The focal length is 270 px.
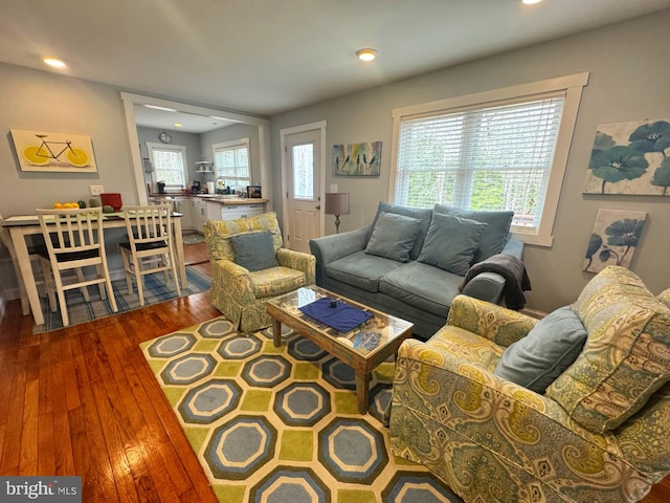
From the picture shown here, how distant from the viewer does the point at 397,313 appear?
2.23 meters

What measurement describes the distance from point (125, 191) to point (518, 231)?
445 cm

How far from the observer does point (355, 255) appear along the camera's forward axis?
2881mm

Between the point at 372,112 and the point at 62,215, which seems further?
the point at 372,112

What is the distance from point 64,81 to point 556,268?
523 cm

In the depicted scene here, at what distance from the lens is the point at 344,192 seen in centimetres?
374

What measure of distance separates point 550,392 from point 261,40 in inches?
112

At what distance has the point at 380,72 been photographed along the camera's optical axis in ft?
9.16

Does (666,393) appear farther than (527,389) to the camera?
No

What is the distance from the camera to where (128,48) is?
2311mm

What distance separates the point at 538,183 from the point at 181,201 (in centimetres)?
650

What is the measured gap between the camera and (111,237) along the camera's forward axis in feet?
11.0

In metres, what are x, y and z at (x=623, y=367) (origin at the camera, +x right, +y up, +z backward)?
(0.82, -0.33, -0.76)

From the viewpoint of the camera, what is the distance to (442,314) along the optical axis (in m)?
1.91

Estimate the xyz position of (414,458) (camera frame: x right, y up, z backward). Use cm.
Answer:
(37, -96, -125)

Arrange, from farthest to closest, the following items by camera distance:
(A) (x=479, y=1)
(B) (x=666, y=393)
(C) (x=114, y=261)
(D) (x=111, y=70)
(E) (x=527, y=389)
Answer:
(C) (x=114, y=261)
(D) (x=111, y=70)
(A) (x=479, y=1)
(E) (x=527, y=389)
(B) (x=666, y=393)

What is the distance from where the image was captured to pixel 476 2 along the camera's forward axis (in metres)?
1.67

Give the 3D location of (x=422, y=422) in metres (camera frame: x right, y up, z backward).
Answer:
(0.38, -0.75, -1.18)

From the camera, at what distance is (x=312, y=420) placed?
1.49m

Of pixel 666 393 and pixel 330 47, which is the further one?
pixel 330 47

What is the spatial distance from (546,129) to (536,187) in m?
0.47

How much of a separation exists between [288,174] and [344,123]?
1421 mm

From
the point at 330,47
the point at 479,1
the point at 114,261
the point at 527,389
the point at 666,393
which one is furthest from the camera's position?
the point at 114,261
